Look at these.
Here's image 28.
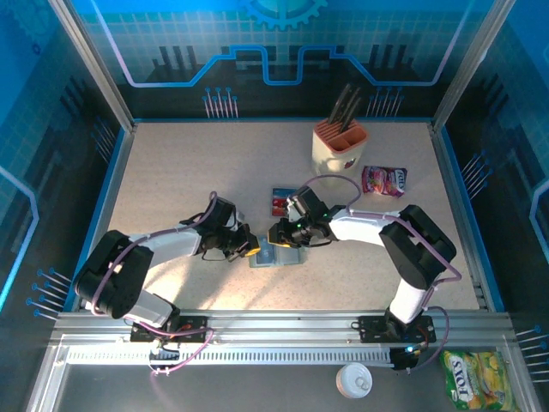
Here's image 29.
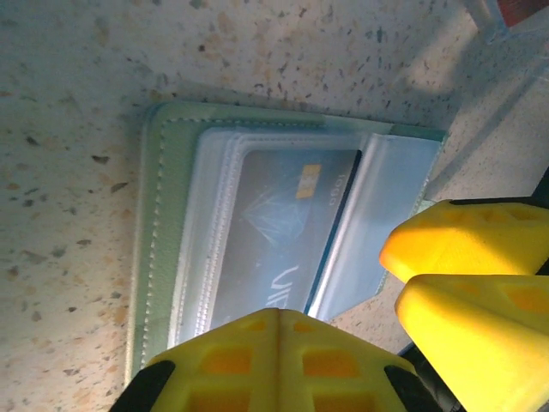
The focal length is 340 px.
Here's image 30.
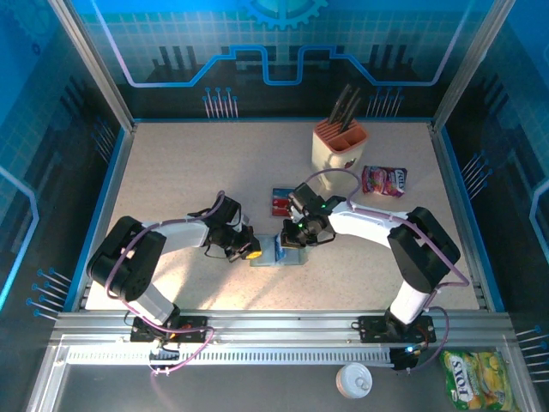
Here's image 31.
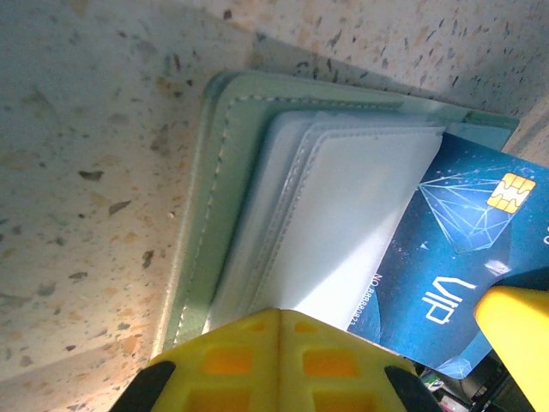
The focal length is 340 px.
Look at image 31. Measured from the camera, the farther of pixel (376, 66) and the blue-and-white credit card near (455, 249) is the blue-and-white credit card near (455, 249).
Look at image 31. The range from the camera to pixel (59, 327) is 0.061 metres.
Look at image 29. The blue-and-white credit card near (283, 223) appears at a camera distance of 0.105 metres.
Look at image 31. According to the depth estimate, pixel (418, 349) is 0.132 metres from the camera.
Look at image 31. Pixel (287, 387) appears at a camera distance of 0.057 metres.
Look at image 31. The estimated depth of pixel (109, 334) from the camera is 0.070 metres.
